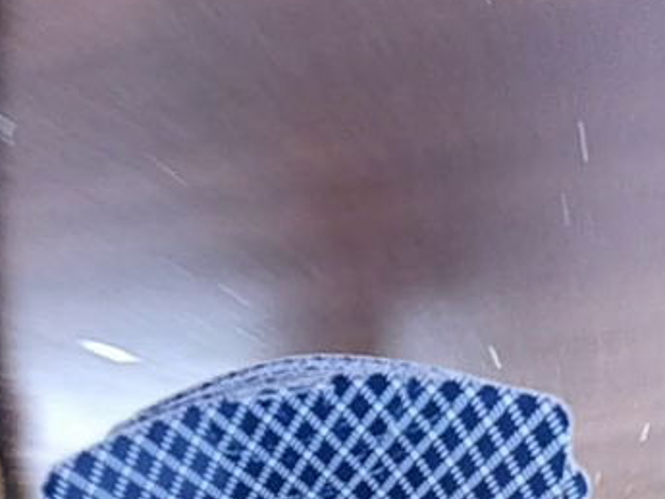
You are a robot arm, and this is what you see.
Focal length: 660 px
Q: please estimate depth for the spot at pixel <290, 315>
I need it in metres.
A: 0.162 m
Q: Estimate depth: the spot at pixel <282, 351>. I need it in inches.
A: 6.5 in
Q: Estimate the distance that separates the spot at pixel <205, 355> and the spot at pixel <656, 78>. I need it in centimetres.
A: 13.6 cm
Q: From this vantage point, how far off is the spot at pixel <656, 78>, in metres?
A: 0.150 m
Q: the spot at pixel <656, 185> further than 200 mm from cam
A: no
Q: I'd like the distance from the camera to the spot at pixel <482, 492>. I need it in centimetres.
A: 6.6 cm
